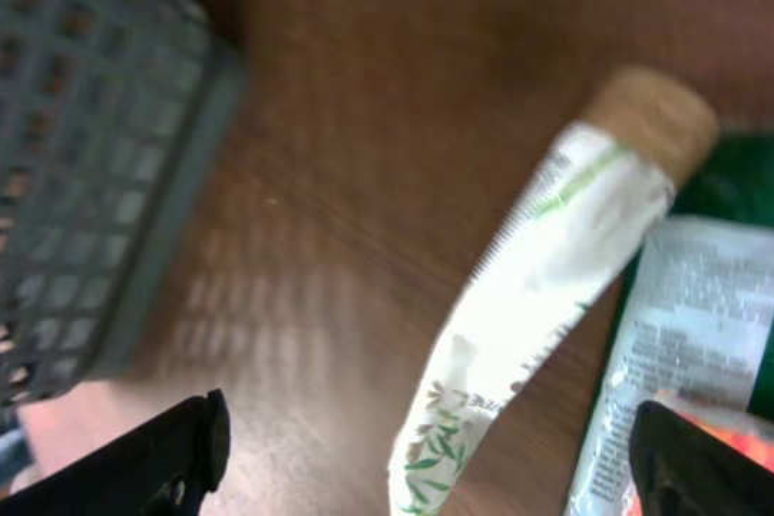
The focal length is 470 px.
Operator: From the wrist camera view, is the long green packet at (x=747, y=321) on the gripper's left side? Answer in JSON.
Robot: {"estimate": false}
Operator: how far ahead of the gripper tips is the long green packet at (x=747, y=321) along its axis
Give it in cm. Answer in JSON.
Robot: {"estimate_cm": 7.2}
